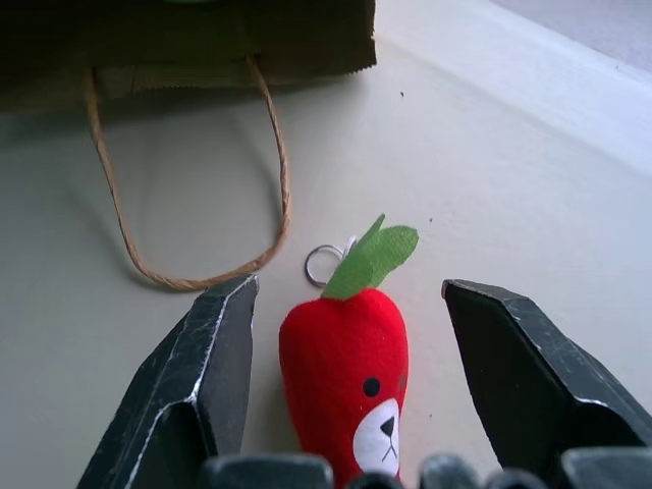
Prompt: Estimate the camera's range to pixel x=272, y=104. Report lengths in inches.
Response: 7.6

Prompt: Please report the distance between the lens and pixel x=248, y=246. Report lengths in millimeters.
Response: 167

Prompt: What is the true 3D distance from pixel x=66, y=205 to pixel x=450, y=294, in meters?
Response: 0.163

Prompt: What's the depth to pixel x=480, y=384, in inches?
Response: 3.3

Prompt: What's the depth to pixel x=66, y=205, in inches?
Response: 6.8

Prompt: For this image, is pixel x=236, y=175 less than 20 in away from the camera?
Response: yes

